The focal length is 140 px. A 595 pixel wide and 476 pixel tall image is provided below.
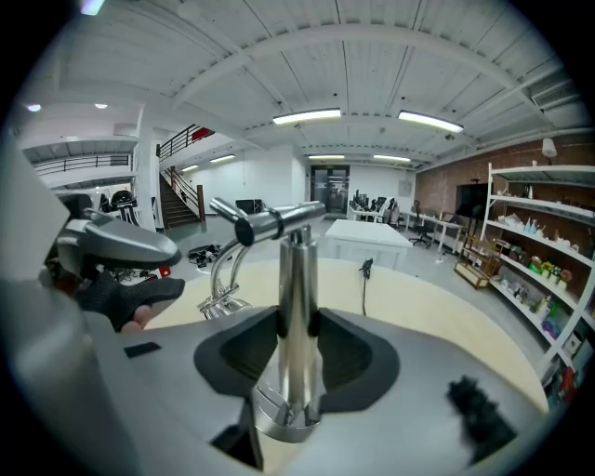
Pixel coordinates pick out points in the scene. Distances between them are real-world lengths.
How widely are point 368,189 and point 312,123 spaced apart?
335.6 cm

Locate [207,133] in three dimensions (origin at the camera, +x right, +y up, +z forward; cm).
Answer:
(-326.5, 373.8, 369.5)

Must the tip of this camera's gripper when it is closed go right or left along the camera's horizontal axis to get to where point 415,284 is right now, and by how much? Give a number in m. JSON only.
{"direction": "right", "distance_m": 0.430}

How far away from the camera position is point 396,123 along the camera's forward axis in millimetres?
2209

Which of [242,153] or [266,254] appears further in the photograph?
[242,153]

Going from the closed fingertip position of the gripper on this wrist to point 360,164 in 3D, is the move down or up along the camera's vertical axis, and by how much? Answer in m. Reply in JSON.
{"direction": "up", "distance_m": 2.973}

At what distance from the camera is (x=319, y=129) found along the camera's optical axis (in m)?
3.264

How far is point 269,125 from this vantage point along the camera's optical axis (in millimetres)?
3016

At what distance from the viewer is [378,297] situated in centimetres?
37.2

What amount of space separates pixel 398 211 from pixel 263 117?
4259 mm

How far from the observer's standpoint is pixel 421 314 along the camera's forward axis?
283 millimetres

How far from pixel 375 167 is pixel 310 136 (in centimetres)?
285.3

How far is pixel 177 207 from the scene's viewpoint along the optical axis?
4.002m

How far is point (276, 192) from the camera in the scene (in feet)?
14.942

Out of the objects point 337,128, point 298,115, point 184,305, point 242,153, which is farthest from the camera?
point 242,153

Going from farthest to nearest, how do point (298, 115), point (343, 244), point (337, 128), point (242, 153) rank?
point (242, 153) → point (337, 128) → point (298, 115) → point (343, 244)

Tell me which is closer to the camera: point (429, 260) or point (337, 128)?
point (429, 260)

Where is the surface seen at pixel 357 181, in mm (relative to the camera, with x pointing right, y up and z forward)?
(2224, 2242, 5000)

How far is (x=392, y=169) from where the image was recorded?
15.146ft

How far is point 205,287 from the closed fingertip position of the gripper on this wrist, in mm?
416

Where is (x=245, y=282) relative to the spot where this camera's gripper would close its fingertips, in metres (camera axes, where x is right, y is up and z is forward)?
(-0.173, -0.089, 0.327)

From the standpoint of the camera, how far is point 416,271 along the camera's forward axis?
2.002m

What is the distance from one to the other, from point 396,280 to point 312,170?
541.4 cm

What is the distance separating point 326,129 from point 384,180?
3.113m

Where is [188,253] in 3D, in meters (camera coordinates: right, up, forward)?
(-2.212, -0.279, 2.321)

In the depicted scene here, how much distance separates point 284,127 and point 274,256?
317.1 cm

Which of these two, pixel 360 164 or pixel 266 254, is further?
pixel 360 164
